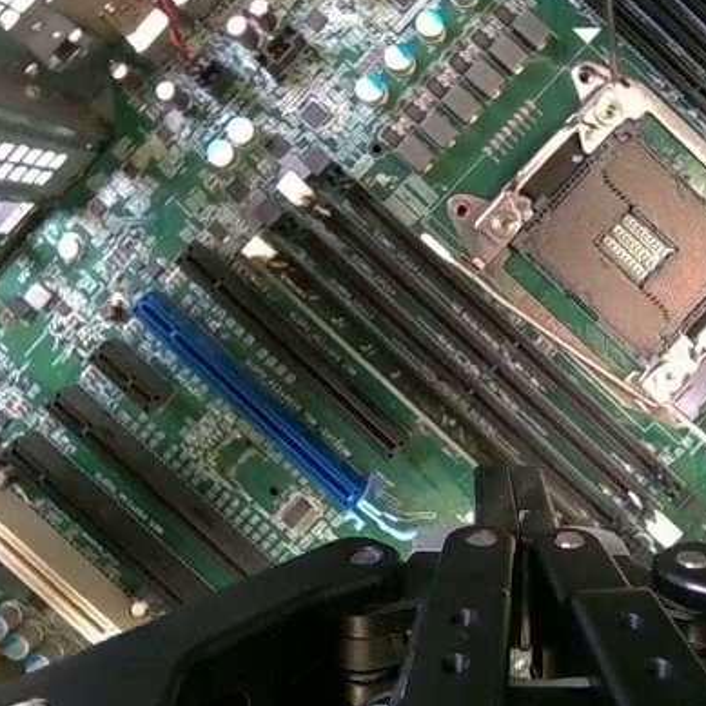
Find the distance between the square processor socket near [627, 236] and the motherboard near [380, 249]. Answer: roughly 7.6cm
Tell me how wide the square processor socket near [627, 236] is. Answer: roughly 5.8cm
